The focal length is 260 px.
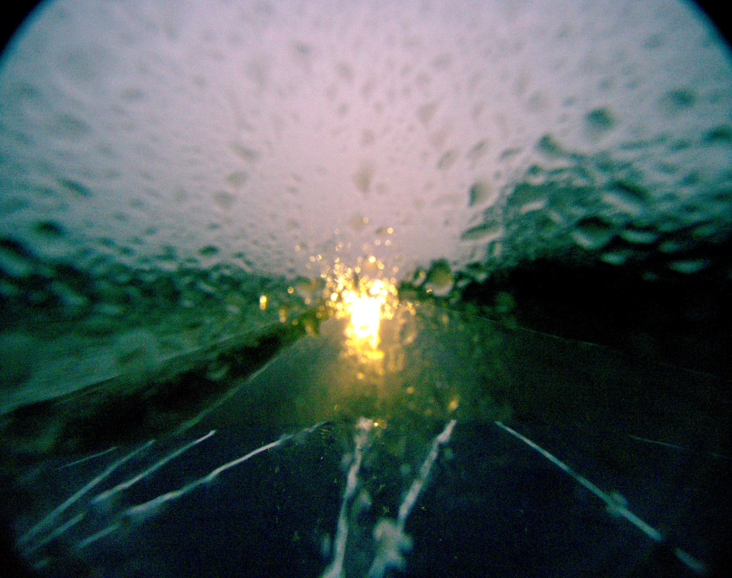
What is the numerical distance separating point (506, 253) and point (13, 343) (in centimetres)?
4587

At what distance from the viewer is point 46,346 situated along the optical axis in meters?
22.5

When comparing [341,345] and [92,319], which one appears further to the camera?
[92,319]

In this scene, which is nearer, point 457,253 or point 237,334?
point 457,253

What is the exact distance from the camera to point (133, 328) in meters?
33.3

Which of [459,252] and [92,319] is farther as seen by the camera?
[92,319]

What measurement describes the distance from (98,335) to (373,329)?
112ft

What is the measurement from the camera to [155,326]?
3483cm

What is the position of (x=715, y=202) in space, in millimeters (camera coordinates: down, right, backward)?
(-2908, 11320, -8363)

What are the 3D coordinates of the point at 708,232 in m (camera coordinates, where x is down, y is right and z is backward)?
(-2.20, 12.59, -9.48)

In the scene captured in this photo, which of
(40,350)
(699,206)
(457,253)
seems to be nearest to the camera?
(457,253)

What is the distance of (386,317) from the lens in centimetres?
1494

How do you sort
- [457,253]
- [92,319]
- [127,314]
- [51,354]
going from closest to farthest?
[457,253] < [51,354] < [92,319] < [127,314]

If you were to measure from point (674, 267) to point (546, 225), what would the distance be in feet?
44.9

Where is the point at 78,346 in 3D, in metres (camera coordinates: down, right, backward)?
(4.74, -25.16, -22.43)

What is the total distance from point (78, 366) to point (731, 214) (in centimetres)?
3262

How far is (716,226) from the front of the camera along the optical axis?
844 cm

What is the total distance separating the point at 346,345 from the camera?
773 centimetres

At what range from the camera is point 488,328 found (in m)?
10.2

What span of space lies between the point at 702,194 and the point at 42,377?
30447 millimetres

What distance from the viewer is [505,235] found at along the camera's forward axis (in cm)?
2266

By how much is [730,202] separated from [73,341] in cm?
4469

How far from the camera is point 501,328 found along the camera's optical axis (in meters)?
10.2
